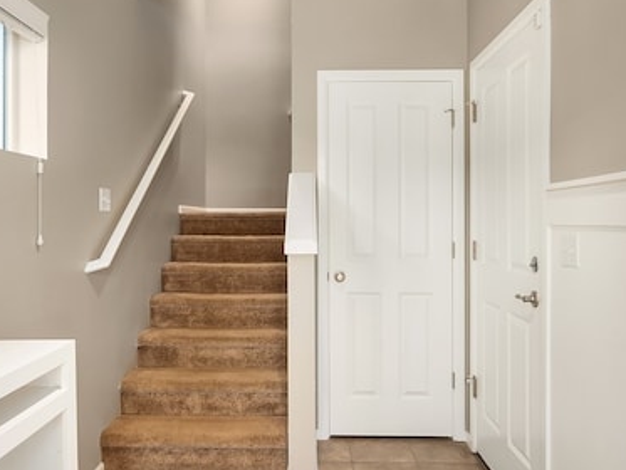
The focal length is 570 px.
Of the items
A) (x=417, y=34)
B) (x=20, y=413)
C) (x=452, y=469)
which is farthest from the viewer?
(x=417, y=34)

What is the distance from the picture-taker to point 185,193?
15.1ft

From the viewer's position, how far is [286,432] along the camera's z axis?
2705mm

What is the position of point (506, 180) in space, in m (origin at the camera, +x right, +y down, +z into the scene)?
(0.86, -0.24, 2.59)

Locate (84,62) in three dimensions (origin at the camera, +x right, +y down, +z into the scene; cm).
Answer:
(-102, -76, 259)

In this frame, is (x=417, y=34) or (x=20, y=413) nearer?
(x=20, y=413)

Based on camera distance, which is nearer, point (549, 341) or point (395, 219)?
point (549, 341)

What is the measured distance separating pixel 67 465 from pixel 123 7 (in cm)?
249

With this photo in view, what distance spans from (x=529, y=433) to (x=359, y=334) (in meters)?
1.19

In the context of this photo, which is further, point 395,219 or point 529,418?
point 395,219

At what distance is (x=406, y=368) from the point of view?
3213mm

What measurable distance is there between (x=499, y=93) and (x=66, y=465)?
92.0 inches

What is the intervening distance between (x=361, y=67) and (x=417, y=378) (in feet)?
5.83

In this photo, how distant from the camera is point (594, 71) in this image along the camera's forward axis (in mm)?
1788

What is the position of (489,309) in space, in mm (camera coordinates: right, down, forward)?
(878, 377, 2847)

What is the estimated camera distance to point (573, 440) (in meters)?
1.82

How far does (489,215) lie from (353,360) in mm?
1095

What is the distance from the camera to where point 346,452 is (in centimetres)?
300

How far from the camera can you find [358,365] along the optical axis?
3225 mm

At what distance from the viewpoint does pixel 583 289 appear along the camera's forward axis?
1.78 meters

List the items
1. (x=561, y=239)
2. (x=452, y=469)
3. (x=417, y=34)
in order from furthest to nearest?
(x=417, y=34), (x=452, y=469), (x=561, y=239)

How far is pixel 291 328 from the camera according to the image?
2.58 meters

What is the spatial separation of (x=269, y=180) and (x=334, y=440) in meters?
3.05
